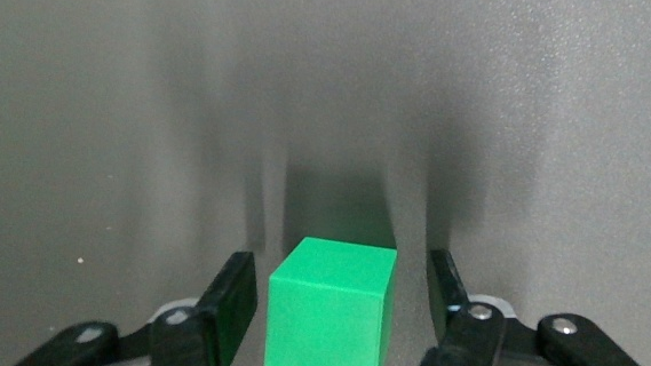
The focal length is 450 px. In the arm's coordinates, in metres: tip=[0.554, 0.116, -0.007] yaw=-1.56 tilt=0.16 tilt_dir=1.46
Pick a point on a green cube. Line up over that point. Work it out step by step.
Green cube: pixel (328, 324)
Spot straight below the gripper: (341, 290)
Gap right in the image ~ 0.005 m, after correcting for the viewing angle (in raw pixels, the point is left of the landing spot)
Gap up in the image ~ 0.007 m, after correcting for the viewing angle (in raw pixels, the point is below the landing spot)
Image right, in the arm's axes = (cos(yaw), sin(yaw)) = (cos(-1.56), sin(-1.56)) = (0.011, -1.000)
Image up, in the arm's axes = (-sin(yaw), cos(yaw)) = (1.000, 0.011)
Move = gap right * image right + gap up * image up = 0.005 * (0.011, -1.000) + 0.007 * (1.000, 0.011) = (0.007, -0.005) m
Target = tip + move = (0.554, 0.116) + (0.007, -0.005) = (0.561, 0.111) m
Distance to move = sqrt(0.007**2 + (-0.005)**2) = 0.009 m
Lined up already (within 0.02 m)? 0.009 < 0.02, so yes
